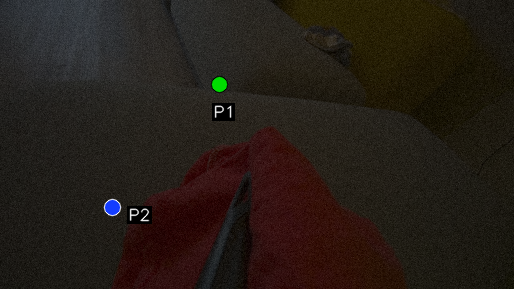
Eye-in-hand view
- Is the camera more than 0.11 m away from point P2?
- Yes
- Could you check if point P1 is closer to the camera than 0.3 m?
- No
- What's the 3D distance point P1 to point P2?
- 0.517 m
